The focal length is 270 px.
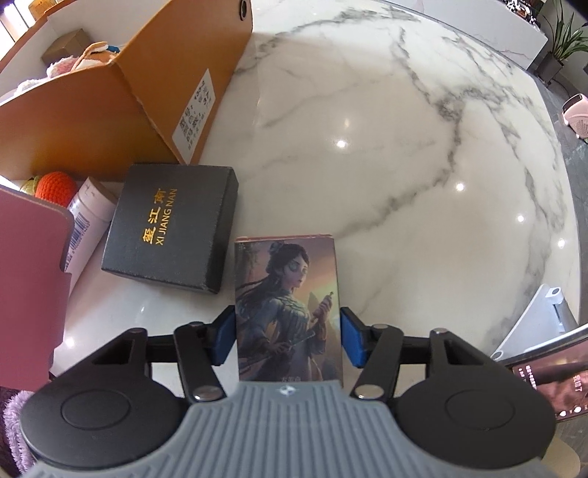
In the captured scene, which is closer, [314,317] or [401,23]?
[314,317]

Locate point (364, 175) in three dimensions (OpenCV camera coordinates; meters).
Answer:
(0.054, -0.052, 0.191)

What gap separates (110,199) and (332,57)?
0.240 m

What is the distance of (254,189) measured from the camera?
0.614ft

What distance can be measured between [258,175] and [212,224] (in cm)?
6.2

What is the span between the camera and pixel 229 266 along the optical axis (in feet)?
0.567

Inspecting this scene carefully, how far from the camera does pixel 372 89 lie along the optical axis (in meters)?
0.216

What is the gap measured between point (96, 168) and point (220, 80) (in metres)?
0.122

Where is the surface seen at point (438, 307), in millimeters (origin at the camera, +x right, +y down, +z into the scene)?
(102, 41, 167)

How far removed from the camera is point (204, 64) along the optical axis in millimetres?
157

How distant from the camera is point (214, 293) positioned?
0.158m

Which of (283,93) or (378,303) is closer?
(378,303)

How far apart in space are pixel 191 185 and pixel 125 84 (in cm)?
7.3

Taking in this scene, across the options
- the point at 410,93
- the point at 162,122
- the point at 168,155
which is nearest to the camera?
the point at 162,122

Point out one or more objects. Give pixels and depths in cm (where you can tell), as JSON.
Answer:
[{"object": "phone", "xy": [551, 382]}, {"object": "marble table", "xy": [404, 166], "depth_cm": 19.5}, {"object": "white stand", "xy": [544, 324]}, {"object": "pink case", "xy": [33, 276]}]

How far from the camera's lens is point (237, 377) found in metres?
0.154

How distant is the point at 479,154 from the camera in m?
0.202

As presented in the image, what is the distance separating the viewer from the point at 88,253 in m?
0.162
